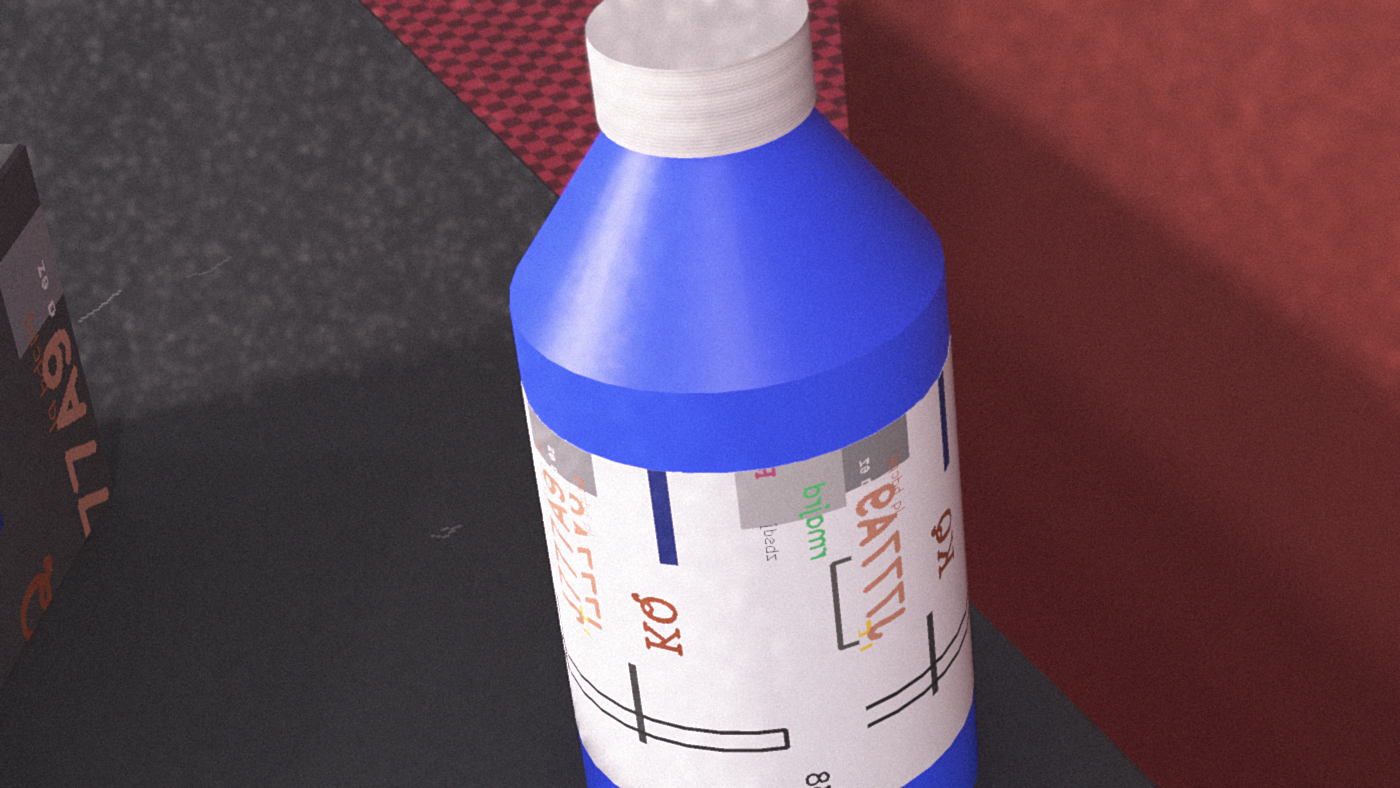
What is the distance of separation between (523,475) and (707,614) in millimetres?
135

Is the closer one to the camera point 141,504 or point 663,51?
point 663,51

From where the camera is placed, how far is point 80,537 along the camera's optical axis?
0.539 meters

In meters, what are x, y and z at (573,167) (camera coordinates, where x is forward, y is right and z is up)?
(2.606, -0.110, 0.198)

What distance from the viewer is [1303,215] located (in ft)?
2.301

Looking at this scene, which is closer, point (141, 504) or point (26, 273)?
point (26, 273)

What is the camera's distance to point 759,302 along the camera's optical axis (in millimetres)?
395

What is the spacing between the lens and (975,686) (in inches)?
18.95

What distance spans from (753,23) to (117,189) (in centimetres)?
29.2

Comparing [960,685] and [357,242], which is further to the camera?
[357,242]

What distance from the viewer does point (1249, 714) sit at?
2.655ft

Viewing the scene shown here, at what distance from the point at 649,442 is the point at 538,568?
0.403 feet

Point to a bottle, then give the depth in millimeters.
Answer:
(745, 426), 398 millimeters

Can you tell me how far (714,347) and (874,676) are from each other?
0.199 feet

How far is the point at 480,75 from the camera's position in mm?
2774

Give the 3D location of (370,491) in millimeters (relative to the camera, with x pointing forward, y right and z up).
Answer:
(546, -60, -18)

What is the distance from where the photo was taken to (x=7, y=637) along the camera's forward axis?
509 millimetres

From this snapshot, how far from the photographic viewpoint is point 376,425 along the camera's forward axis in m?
0.564
